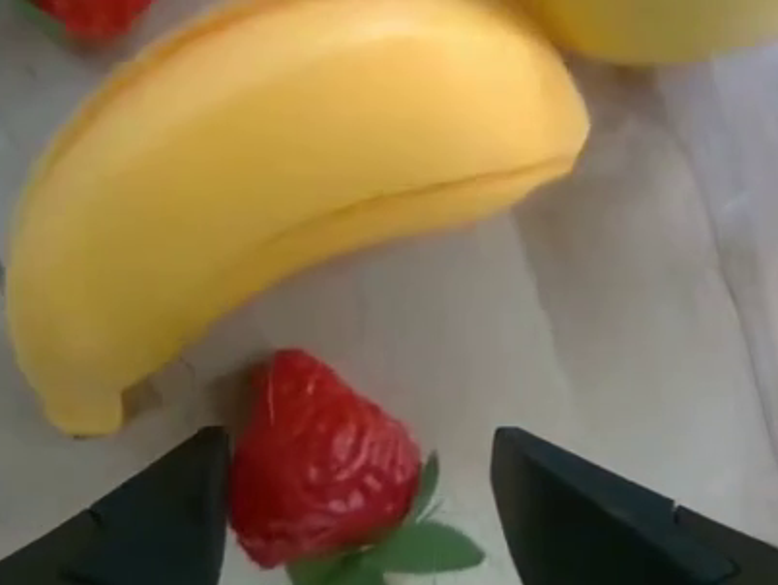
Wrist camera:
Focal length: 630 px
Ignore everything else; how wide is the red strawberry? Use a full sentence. The physical width of the red strawberry comes out to 3.0 cm.
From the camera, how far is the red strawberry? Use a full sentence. The distance between the camera and the red strawberry comes out to 9.2 cm.
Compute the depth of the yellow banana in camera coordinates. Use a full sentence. The yellow banana is at a depth of 8.3 cm.
